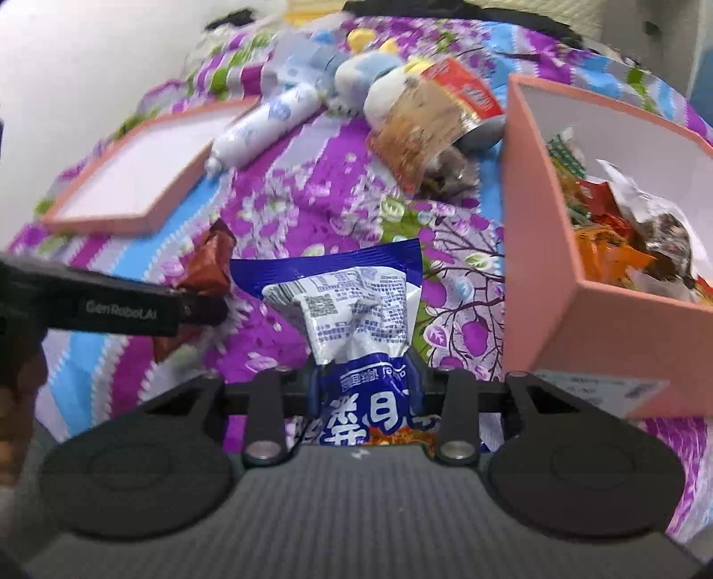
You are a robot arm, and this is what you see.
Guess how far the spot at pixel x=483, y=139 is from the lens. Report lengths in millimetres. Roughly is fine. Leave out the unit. 349
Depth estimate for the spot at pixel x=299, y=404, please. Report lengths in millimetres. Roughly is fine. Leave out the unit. 88
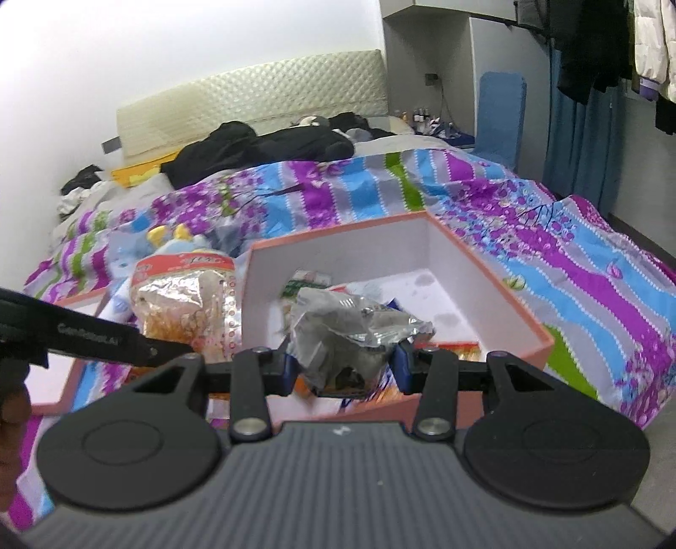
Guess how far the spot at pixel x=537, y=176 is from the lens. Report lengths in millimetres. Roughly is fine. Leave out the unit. 2008
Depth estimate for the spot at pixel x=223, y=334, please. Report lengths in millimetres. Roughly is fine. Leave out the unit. 210
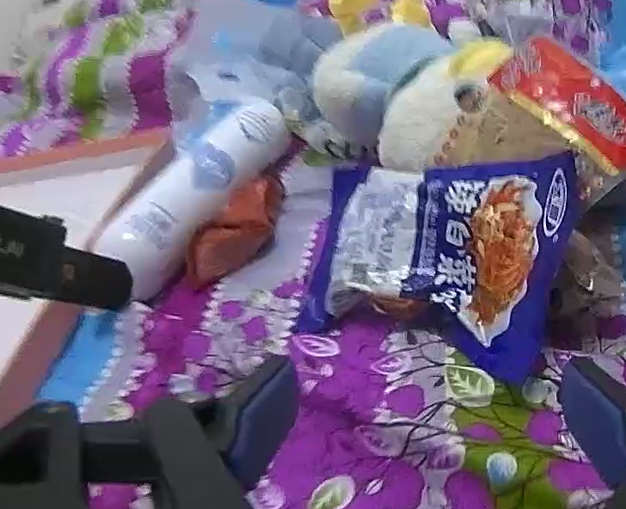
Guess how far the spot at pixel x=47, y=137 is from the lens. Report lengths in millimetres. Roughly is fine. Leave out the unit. 759
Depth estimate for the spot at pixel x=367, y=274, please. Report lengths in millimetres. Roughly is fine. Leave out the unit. 356
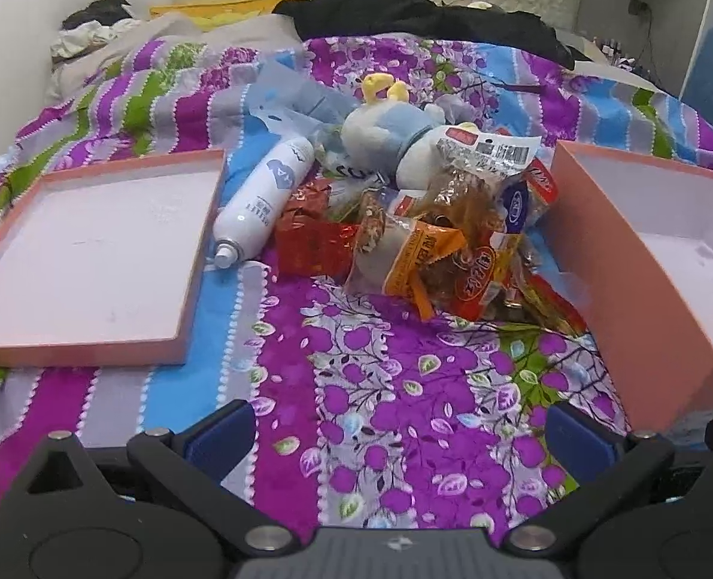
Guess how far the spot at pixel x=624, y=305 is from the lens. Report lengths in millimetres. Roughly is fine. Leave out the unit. 328
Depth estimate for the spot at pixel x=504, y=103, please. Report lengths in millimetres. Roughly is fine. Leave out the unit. 693
